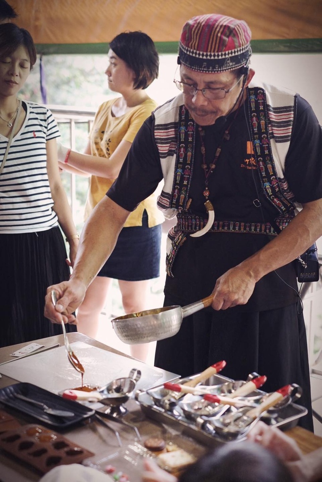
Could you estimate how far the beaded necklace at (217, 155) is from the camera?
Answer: 2.26 meters.
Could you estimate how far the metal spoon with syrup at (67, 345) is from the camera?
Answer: 2.13 meters.
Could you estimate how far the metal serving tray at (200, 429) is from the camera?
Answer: 1.78 meters.
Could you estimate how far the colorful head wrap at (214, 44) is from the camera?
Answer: 2.11 meters.
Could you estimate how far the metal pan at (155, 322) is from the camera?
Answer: 2.00 meters.
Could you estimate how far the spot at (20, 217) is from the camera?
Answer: 2.91 meters.
